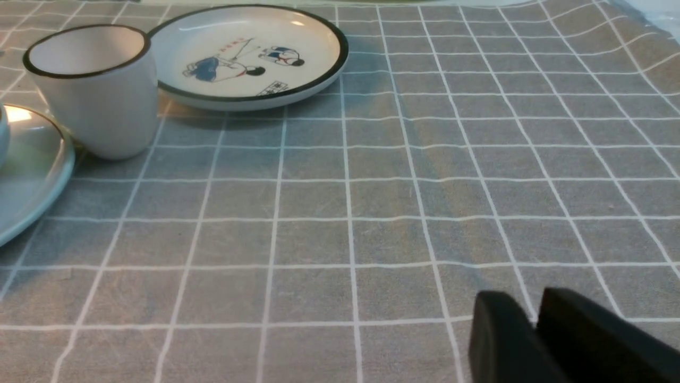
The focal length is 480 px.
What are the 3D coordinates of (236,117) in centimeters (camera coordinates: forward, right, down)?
(38.7, -9.1, -6.6)

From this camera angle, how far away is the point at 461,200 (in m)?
0.324

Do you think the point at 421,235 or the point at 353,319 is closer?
the point at 353,319

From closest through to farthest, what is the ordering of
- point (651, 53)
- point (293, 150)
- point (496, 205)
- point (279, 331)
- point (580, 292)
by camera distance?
point (279, 331) < point (580, 292) < point (496, 205) < point (293, 150) < point (651, 53)

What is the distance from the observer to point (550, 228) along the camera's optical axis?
308 millimetres

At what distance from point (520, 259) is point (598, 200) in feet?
0.280

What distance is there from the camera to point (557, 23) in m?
0.527

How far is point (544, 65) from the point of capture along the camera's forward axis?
0.464 meters

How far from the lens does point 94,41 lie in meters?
0.334

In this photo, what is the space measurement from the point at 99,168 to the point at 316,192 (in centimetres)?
15.3

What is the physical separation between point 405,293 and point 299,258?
0.215ft

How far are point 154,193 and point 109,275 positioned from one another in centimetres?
6.8

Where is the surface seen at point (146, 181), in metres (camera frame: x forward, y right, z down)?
(0.329, -0.137, -0.013)

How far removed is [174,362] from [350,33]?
1.242ft

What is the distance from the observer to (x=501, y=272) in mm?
281

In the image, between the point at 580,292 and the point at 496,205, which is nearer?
the point at 580,292

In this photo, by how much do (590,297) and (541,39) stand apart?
329 millimetres

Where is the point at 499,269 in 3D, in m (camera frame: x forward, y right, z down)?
(0.282, 0.088, 0.041)

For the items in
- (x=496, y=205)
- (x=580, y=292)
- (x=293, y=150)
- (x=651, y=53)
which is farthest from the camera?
(x=651, y=53)

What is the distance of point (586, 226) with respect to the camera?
310mm

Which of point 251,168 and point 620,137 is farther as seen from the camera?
point 620,137

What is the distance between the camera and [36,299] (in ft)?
0.847

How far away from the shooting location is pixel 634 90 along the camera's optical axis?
434 mm
